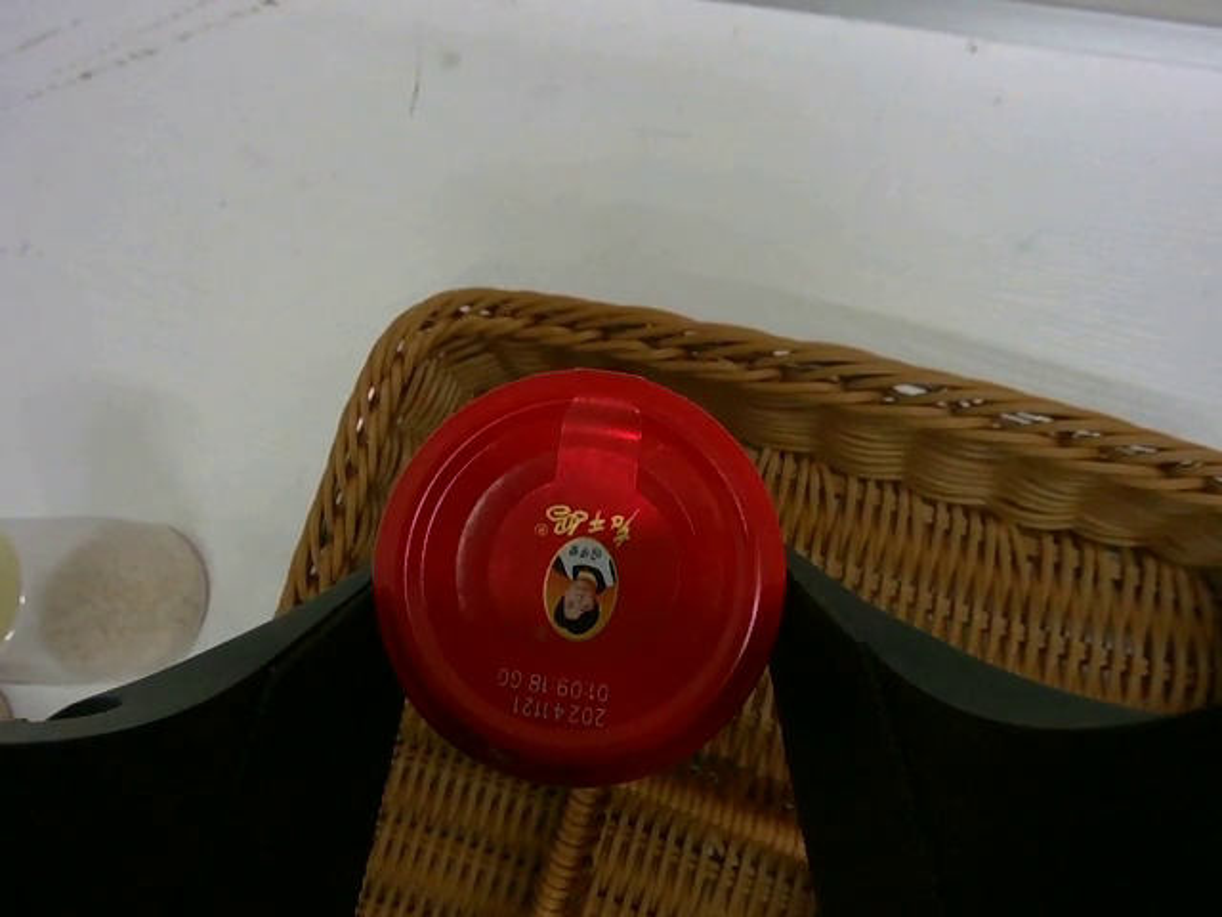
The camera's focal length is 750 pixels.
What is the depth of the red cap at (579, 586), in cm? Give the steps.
Physical size ≈ 6.4 cm
Edges: (579, 371), (579, 784)
Size in the image = 784 - 371 = 413 px
Depth = focal length × physical size / size in the image = 750 × 6.4 / 413 = 11.6 cm
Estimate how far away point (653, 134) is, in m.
0.304
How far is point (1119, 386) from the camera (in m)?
0.256
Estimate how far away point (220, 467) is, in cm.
30.9
